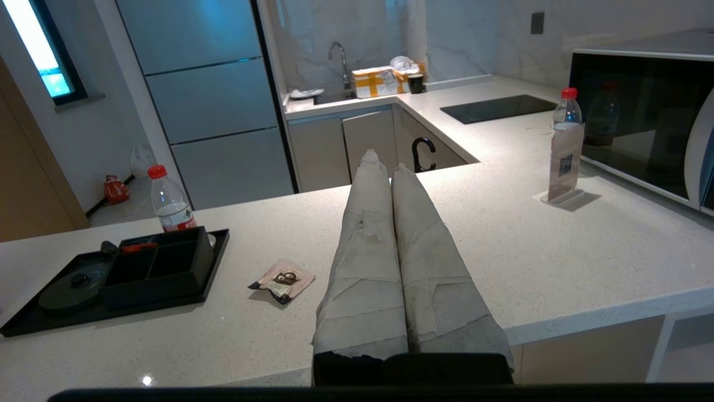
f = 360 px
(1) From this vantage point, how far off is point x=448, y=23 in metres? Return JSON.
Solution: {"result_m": 1.99}
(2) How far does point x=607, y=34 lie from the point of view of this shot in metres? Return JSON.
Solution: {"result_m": 1.33}
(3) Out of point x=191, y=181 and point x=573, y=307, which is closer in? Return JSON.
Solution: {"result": "point x=573, y=307"}
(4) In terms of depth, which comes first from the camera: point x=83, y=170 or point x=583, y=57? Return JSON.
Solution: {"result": "point x=583, y=57"}
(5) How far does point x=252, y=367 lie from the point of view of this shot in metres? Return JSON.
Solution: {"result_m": 0.52}
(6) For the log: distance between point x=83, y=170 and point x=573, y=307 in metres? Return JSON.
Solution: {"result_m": 3.91}
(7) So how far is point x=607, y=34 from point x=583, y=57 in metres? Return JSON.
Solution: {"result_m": 0.61}
